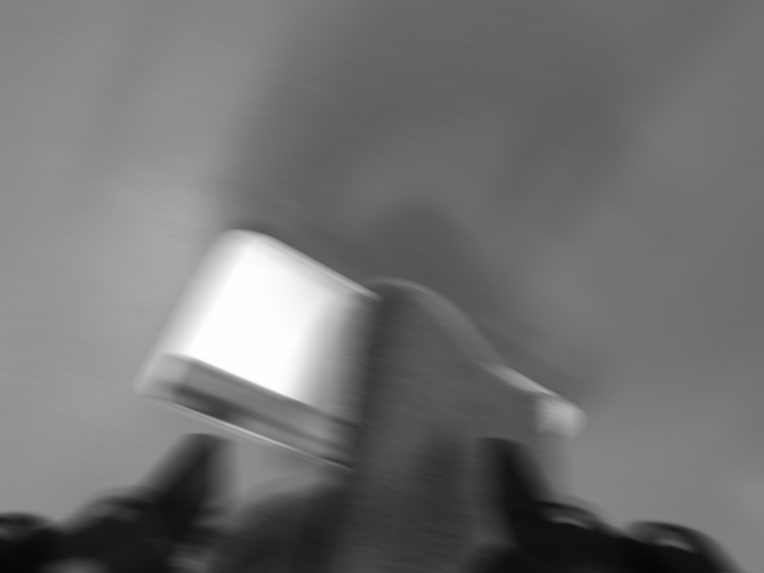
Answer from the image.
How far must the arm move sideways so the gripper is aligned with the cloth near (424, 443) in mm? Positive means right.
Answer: 24
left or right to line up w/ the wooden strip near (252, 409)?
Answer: left
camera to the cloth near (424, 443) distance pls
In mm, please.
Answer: 169
